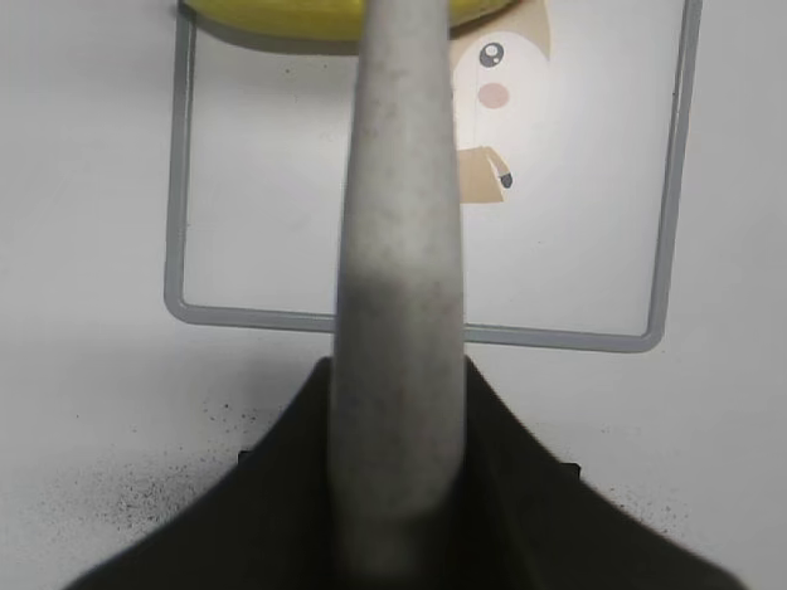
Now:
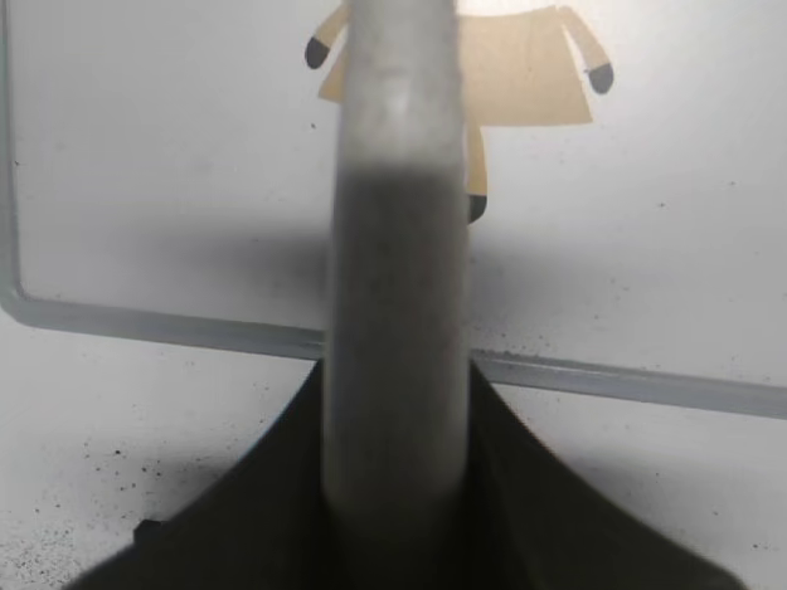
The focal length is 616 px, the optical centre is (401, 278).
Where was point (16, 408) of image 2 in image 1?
[159, 381]
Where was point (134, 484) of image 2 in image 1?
[235, 427]
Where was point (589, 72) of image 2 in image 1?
[501, 177]
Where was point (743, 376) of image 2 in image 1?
[585, 329]
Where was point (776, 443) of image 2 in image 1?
[606, 366]
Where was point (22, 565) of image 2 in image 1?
[149, 495]
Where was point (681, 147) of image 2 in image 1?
[546, 213]
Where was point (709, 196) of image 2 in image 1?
[561, 237]
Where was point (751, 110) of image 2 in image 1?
[576, 195]
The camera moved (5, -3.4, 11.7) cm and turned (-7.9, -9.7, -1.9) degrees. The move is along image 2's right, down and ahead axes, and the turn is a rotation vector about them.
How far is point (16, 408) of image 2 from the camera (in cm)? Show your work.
Match in image 1: (159, 381)
Lens distortion: small
Without the rotation = (159, 381) rotated by (7.9, 9.7, 1.9) degrees = (273, 286)
Parallax in x = 273 - 16 = 257 px
Pixels from centre = 273 - 401 = -128 px
Depth = (focal length * move right - pixels from centre * move ahead) / parallax = (616 * 5 - (-128) * 11.7) / 257 = (3080 - (-1497.6)) / 257 = 4577.6 / 257 = 17.8 cm
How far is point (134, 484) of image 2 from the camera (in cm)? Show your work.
Match in image 1: (235, 427)
Lens distortion: small
Without the rotation = (235, 427) rotated by (7.9, 9.7, 1.9) degrees = (342, 333)
Parallax in x = 342 - 134 = 208 px
Pixels from centre = 342 - 401 = -59 px
Depth = (focal length * move right - pixels from centre * move ahead) / parallax = (616 * 5 - (-59) * 11.7) / 208 = (3080 - (-690.3)) / 208 = 3770.3 / 208 = 18.1 cm
